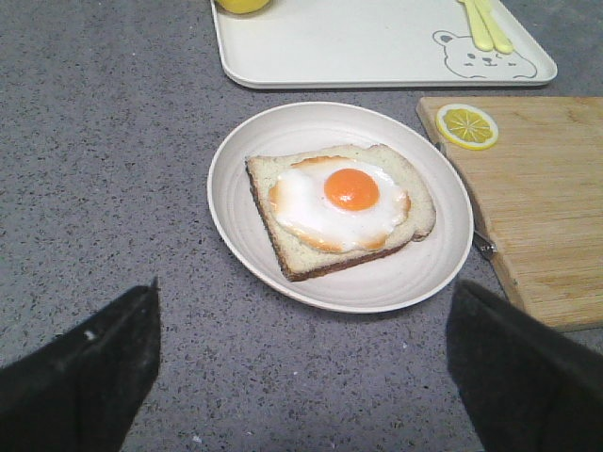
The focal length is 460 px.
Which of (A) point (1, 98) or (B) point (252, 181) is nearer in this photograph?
(B) point (252, 181)

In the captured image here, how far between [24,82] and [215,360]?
29.8cm

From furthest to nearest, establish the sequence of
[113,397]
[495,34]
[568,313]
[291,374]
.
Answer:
[495,34] > [568,313] > [291,374] > [113,397]

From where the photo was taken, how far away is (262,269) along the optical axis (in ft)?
1.001

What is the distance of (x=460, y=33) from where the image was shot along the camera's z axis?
0.561 m

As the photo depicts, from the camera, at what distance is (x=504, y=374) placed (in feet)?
0.275

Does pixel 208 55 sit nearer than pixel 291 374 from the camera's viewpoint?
No

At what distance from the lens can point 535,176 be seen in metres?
0.406

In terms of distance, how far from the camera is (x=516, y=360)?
0.081 metres

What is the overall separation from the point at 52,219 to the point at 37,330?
0.080 metres

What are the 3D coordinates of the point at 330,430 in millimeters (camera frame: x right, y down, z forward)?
(16, 127, 262)

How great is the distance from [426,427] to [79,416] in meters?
0.245

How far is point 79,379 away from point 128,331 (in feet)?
0.045

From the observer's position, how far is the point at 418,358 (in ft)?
0.977

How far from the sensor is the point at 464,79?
1.593ft

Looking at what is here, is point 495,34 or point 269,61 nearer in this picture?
point 269,61

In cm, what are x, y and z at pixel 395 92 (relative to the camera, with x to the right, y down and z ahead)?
(9.5, -11.5, 47.3)

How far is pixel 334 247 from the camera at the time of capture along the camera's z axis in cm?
31.5

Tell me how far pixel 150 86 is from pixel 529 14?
0.508 meters

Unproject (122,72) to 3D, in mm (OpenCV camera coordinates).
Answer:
(-165, -121, 426)

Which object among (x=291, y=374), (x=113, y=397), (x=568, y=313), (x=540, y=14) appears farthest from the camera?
(x=540, y=14)

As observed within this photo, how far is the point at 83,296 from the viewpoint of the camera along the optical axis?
0.949 feet
